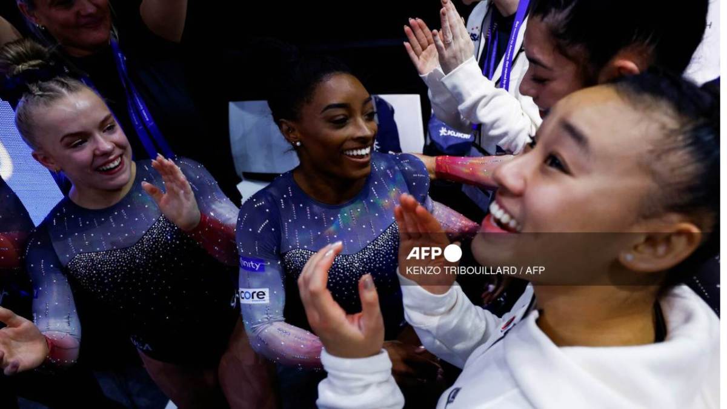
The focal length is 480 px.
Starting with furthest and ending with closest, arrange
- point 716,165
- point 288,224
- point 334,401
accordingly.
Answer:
point 288,224, point 334,401, point 716,165

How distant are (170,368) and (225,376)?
12 cm

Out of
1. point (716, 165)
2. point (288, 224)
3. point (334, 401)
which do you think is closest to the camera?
point (716, 165)

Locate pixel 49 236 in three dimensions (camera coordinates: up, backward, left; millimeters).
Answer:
(-61, -897, 591)

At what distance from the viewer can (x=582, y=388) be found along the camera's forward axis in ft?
1.90

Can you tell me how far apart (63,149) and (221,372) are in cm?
58

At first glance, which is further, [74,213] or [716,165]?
[74,213]

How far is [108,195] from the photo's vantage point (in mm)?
889

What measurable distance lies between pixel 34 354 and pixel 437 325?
0.73 metres

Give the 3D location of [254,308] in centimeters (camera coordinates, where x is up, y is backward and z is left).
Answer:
(-19, -89, 21)

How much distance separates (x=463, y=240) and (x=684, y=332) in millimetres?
370

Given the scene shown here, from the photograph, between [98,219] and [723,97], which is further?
[98,219]

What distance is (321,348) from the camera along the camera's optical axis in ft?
2.93

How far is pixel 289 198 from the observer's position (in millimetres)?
888

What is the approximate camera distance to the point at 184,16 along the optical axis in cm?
83

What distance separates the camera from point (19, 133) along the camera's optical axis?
83 cm

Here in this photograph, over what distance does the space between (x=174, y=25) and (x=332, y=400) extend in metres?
0.67

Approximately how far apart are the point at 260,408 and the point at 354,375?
0.50 metres

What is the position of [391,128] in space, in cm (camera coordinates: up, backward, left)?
(14, -89, -5)

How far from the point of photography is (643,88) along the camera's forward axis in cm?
58

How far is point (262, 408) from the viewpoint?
107cm

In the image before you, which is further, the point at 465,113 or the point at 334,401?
the point at 465,113

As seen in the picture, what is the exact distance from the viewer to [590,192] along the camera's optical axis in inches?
23.4
